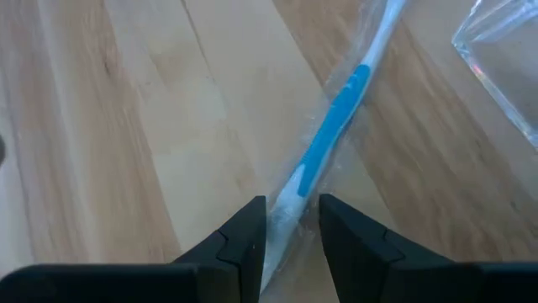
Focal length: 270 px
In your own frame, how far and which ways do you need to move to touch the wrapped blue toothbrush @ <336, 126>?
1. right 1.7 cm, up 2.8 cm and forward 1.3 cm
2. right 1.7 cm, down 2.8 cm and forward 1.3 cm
1

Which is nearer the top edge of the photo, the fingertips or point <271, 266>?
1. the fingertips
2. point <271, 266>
1

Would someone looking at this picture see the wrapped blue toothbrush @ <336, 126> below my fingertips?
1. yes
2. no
2

